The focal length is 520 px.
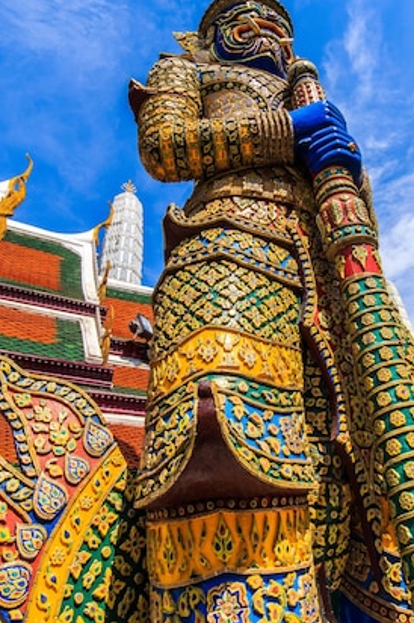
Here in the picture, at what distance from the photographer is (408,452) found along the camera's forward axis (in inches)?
76.6

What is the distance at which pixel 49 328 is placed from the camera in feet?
25.0

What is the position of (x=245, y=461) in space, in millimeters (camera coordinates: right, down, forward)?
(127, 478, 1723)

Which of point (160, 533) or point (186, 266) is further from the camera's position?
point (186, 266)

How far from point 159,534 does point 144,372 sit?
6401 millimetres

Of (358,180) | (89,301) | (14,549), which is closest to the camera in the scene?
(14,549)

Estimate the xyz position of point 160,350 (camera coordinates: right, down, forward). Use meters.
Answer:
(-0.21, 0.17, 2.37)

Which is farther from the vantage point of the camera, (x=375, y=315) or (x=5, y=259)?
(x=5, y=259)

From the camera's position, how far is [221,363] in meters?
2.07

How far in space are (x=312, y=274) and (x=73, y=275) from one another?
7.89 m

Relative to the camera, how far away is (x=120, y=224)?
112 ft

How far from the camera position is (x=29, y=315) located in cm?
788

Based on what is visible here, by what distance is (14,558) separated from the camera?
193 centimetres

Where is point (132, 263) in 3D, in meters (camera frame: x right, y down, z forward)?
(-4.77, -3.12, 33.16)

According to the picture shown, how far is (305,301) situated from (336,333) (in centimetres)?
23

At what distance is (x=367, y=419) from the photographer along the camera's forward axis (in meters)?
2.21

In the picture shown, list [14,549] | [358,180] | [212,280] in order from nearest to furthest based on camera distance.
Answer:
[14,549] → [212,280] → [358,180]

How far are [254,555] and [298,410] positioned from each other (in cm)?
57

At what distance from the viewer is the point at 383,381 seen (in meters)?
2.09

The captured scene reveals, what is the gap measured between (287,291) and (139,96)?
161cm

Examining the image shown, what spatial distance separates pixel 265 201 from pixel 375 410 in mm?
1241

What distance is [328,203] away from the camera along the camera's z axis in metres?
2.58

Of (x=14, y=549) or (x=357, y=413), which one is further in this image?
(x=357, y=413)
